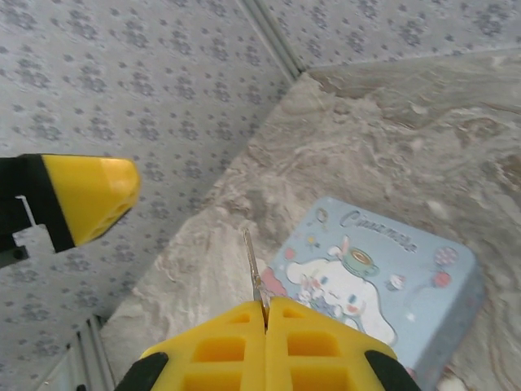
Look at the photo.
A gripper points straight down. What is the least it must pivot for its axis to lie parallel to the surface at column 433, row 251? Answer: 88 deg
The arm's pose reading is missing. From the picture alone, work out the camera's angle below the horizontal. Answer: 36 deg
